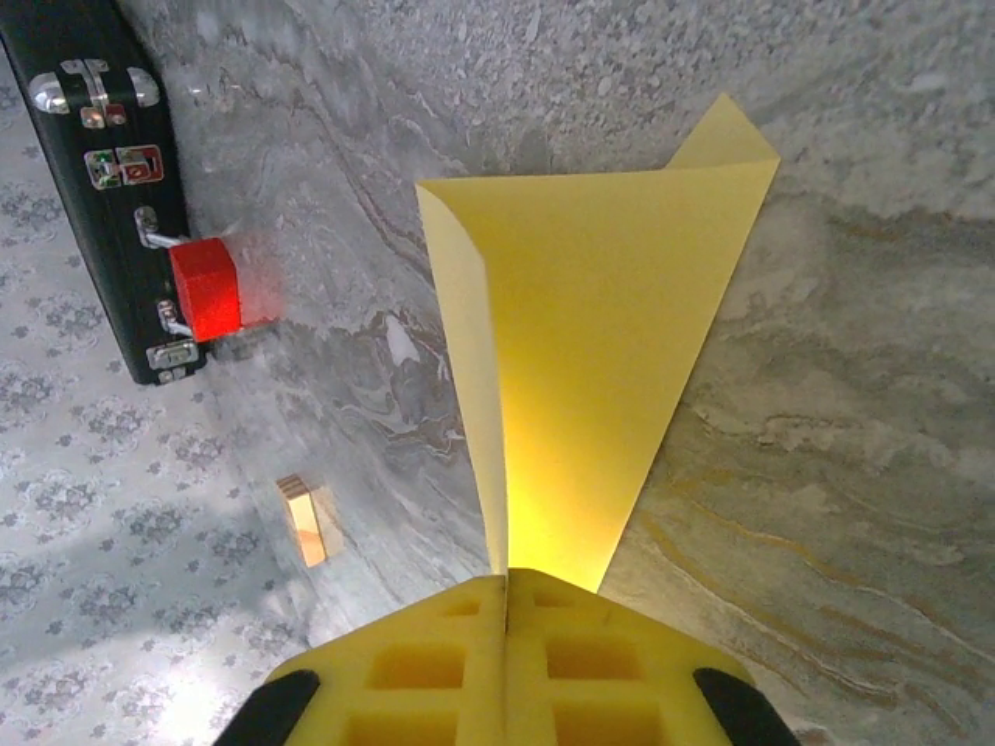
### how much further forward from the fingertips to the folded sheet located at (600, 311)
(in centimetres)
That'd be 2.5 cm.

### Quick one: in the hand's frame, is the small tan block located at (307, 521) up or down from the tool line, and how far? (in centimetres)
Shift 19.4 cm down.

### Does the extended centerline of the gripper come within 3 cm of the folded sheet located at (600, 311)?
nope

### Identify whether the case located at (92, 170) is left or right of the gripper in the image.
From what I can see, left.

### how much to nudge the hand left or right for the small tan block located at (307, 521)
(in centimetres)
13.1 cm left, roughly.

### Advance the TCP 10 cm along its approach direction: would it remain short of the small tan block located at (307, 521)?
yep

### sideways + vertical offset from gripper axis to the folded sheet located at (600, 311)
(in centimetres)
Move 1.6 cm right and 3.9 cm up.

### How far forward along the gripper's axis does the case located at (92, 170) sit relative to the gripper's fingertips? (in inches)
About 12.6 in, forward only.

